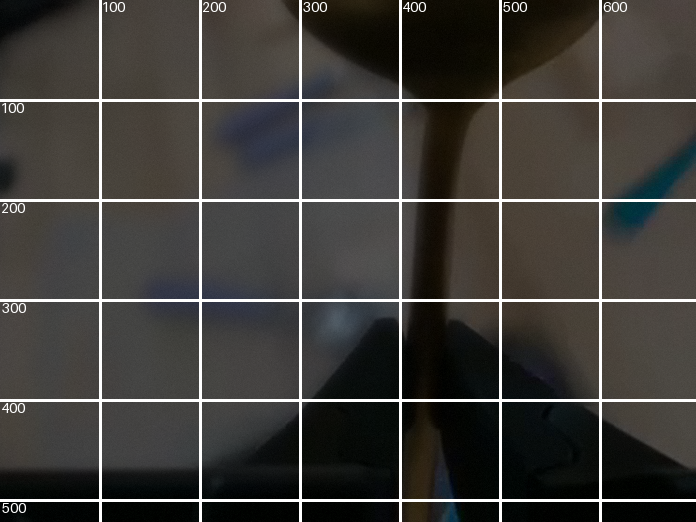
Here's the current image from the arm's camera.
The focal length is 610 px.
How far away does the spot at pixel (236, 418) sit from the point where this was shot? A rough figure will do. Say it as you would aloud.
Thirty-three centimetres.
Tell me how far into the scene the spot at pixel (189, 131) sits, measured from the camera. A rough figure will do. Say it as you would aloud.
Forty-three centimetres.
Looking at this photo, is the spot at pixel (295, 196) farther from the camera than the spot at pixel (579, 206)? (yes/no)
Yes.
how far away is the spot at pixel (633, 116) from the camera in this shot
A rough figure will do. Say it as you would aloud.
Thirty-three centimetres.
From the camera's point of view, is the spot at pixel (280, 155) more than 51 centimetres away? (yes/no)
No.
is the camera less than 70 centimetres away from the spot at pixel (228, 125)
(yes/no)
Yes.
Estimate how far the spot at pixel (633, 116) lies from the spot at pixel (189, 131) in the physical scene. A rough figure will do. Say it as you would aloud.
Twenty-nine centimetres.
